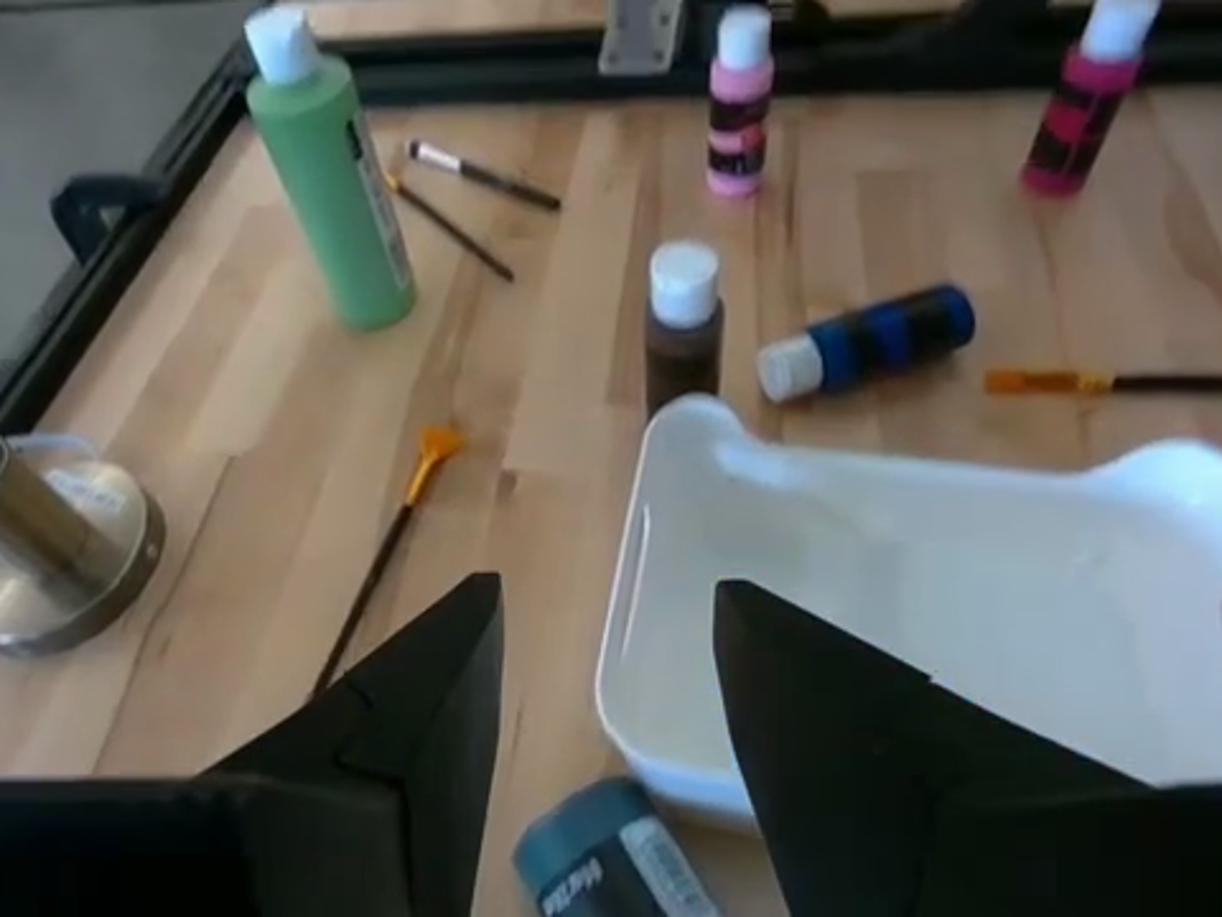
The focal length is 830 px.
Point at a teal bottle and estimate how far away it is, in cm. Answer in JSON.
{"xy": [604, 862], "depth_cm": 24.6}
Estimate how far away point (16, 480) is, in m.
0.345
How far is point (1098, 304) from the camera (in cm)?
41.2
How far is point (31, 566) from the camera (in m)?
0.365
